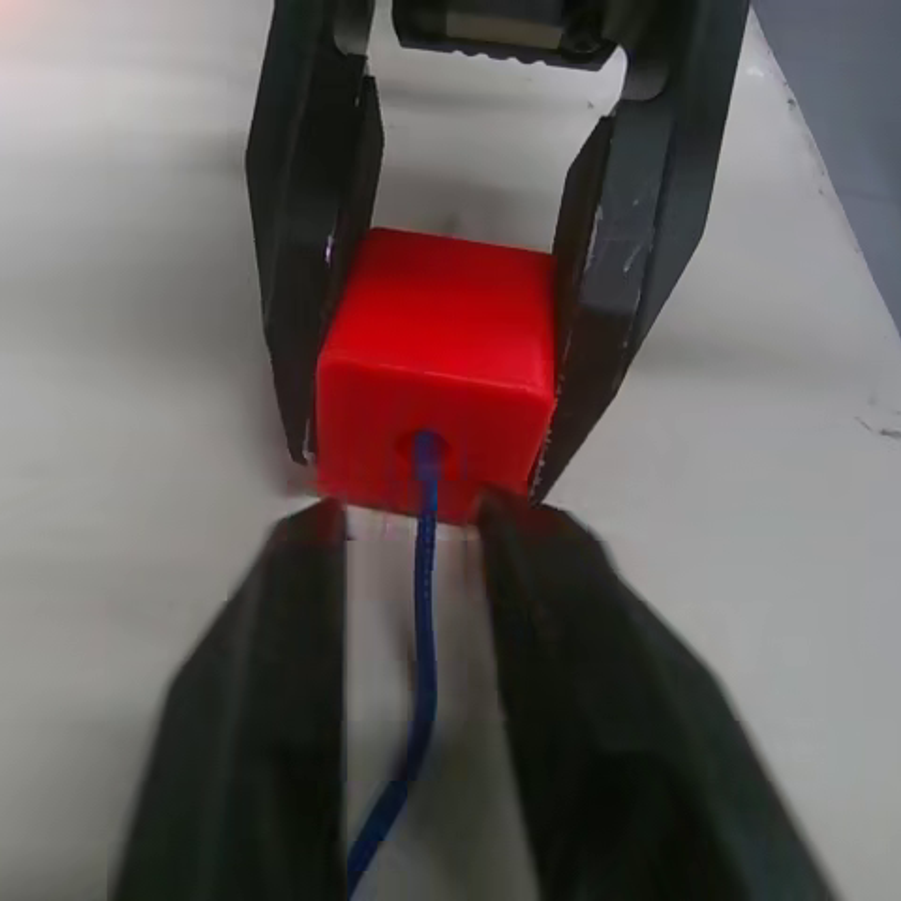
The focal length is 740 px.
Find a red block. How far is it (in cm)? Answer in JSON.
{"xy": [436, 346], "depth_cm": 9.3}
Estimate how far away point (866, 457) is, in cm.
12.1
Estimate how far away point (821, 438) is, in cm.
12.3
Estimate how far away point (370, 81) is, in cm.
9.8
